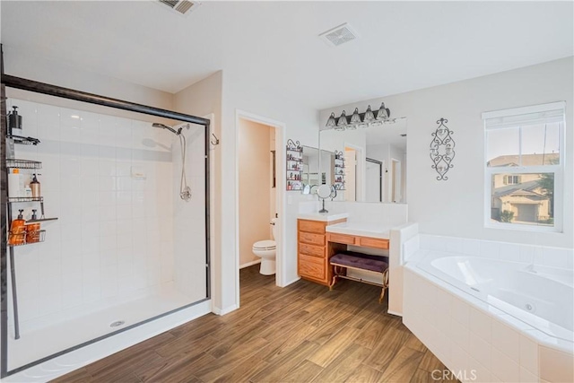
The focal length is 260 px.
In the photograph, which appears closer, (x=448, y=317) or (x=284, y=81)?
(x=448, y=317)

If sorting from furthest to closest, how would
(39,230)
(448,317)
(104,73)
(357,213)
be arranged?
(357,213) → (104,73) → (39,230) → (448,317)

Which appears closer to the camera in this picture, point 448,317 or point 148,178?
point 448,317

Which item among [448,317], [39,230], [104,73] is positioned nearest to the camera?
[448,317]

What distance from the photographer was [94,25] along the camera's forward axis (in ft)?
6.18

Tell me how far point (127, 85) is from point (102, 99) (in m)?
1.14

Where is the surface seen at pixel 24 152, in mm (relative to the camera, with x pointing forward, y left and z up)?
(2244, 2272, 334)

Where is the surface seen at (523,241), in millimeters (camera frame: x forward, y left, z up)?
(2502, -2282, -485)

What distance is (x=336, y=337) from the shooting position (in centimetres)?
226

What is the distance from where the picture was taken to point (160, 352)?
2057 millimetres

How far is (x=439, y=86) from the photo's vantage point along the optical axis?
116 inches

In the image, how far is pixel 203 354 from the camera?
2.03 meters

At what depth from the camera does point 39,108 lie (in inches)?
91.7

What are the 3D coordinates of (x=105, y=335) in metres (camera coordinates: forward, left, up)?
(2.06, 1.45, -1.14)

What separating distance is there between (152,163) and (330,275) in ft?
8.56

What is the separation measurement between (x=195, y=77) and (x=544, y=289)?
147 inches

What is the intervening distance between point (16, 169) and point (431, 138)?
3.97 meters

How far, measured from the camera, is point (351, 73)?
2691 mm

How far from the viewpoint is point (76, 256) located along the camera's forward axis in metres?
2.56

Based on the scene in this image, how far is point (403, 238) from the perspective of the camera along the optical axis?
2627 mm

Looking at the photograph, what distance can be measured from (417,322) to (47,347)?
299 cm

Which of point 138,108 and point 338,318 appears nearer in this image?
point 138,108

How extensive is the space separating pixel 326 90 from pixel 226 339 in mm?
2851
